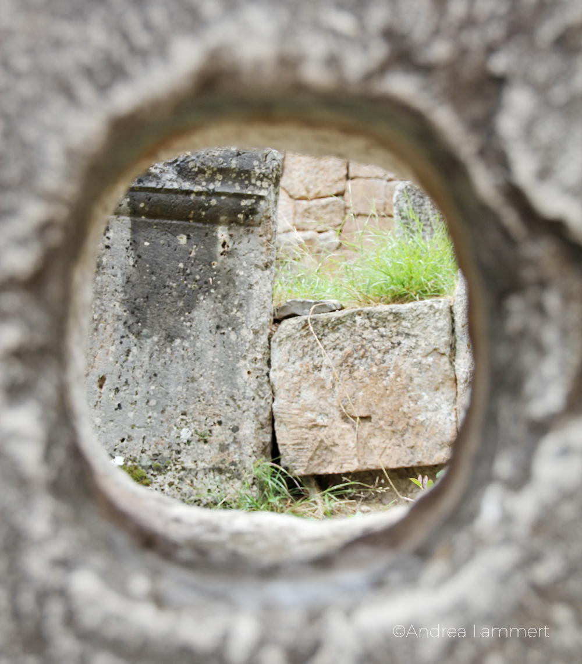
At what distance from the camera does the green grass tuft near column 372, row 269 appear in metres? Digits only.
1.97
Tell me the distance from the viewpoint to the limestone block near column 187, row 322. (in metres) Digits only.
1.60
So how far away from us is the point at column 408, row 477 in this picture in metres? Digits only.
1.70
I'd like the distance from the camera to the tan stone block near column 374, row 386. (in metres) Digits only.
1.66
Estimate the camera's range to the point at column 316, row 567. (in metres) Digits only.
0.80
